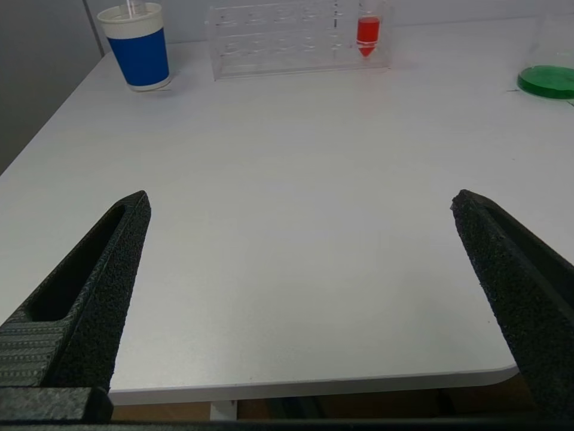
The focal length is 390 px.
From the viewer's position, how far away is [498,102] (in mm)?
441

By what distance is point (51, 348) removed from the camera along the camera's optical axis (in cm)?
6.6

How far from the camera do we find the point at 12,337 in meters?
0.068

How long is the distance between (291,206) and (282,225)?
24 mm

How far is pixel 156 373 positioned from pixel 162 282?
0.218 feet

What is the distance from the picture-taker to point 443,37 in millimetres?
608

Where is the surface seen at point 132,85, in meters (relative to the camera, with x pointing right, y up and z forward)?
(-0.208, 0.174, 0.508)

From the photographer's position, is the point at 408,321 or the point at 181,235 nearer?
the point at 408,321

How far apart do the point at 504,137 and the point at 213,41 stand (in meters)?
0.403

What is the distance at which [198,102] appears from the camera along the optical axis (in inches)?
18.84

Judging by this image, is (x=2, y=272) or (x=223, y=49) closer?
(x=2, y=272)

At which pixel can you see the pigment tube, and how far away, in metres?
[367,32], 0.498 metres

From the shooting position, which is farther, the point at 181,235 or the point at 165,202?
the point at 165,202

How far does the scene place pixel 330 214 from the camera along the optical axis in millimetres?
312

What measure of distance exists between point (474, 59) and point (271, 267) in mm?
452

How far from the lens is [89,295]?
80 mm

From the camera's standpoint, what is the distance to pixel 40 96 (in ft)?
2.535

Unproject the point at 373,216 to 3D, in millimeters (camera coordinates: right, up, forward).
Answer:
(68, -1, 309)
